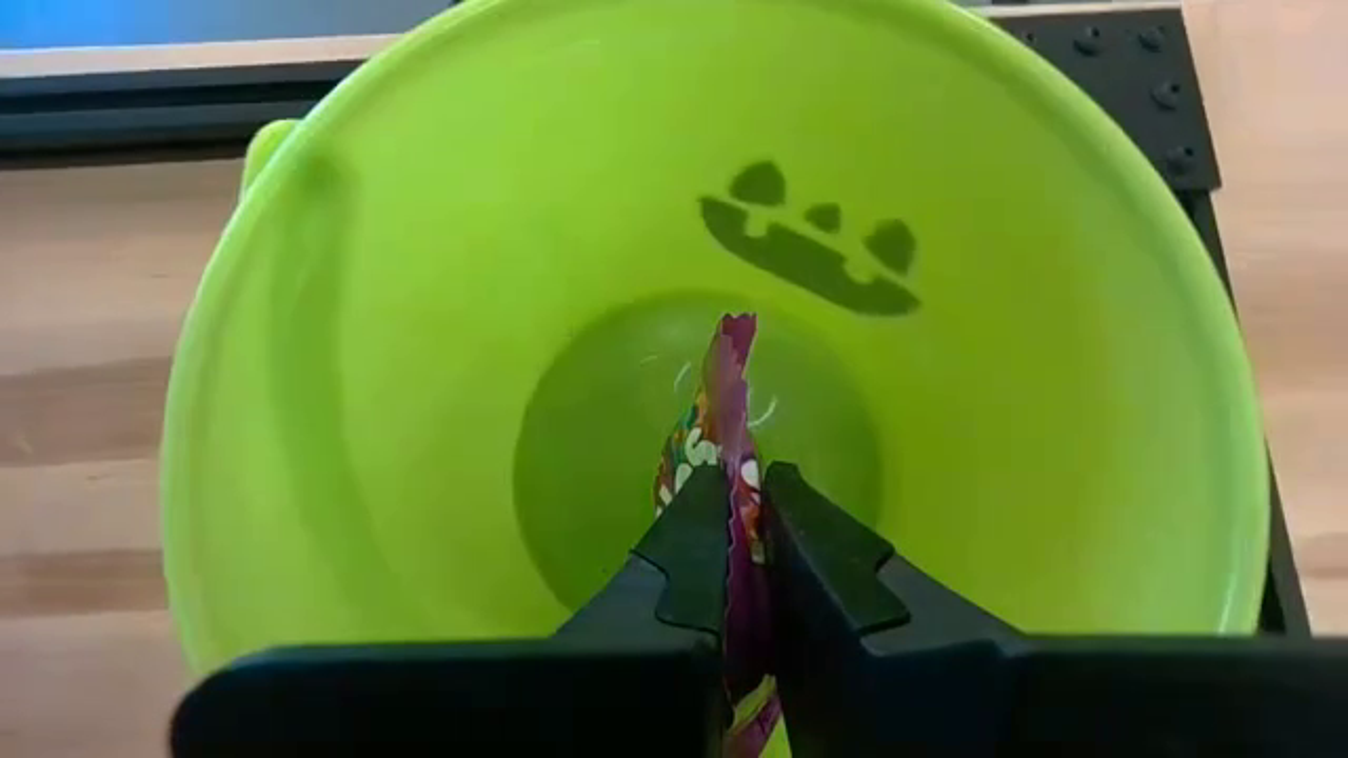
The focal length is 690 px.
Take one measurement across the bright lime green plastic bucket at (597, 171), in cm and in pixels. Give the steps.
True span ≈ 14.5 cm
Edges: (181, 340), (1225, 302)
Apparent span = √((1225 − 181)² + (340 − 302)²) = 1045 px
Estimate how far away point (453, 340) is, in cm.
14.6
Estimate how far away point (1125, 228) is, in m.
0.103
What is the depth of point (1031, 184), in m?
0.112
